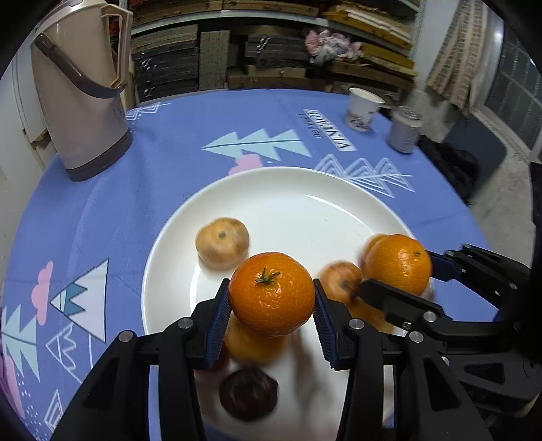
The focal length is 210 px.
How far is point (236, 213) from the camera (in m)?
0.206
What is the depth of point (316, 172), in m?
0.222
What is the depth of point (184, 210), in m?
0.175
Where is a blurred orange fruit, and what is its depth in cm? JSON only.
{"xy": [252, 343], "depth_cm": 11.3}
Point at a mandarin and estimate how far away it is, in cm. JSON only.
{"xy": [272, 294], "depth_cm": 8.9}
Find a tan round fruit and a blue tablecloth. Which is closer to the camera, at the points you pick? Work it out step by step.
Tan round fruit: pixel (222, 242), depth ~ 15.9 cm
Blue tablecloth: pixel (190, 142), depth ~ 30.1 cm
Depths: 15.9 < 30.1
Closer to the camera: tan round fruit
